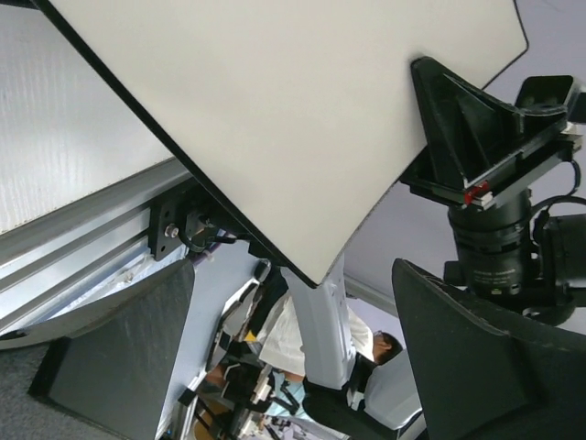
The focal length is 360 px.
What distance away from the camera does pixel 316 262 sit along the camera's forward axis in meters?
0.20

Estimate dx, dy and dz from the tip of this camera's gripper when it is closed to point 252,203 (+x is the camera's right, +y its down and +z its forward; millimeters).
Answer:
(-18, -28, 17)

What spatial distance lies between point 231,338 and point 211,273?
12.58 inches

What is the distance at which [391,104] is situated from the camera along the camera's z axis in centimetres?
20.1

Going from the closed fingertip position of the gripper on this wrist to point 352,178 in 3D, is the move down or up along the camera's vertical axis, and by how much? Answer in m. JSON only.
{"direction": "up", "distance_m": 0.044}

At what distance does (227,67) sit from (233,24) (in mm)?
17

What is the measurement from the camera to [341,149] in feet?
0.63

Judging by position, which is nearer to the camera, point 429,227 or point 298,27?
point 298,27

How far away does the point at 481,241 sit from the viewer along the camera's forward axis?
0.880ft

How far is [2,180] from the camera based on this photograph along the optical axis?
0.563ft

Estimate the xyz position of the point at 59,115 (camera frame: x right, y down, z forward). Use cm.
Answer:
(-12.2, -5.7, 18.3)

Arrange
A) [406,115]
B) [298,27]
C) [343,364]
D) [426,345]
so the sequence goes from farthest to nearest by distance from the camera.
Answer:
[343,364]
[406,115]
[298,27]
[426,345]

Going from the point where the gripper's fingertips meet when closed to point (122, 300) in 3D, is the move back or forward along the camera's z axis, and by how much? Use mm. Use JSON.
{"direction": "back", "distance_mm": 53}

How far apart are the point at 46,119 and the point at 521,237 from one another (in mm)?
310

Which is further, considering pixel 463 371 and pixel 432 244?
pixel 432 244

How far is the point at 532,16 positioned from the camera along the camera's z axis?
18.69 inches

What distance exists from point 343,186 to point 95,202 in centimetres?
16.6

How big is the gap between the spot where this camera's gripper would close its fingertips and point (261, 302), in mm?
770

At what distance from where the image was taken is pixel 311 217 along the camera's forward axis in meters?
0.19

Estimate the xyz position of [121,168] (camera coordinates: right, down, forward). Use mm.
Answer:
(-119, -39, 245)

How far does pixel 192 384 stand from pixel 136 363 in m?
0.74

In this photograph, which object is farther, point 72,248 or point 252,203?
point 72,248

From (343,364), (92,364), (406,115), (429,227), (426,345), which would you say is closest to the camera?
(92,364)

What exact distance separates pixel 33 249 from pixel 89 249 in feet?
0.15

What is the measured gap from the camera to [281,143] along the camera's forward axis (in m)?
0.17

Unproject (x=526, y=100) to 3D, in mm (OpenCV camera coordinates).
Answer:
(182, -99, 279)

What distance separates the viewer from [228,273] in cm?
61.2
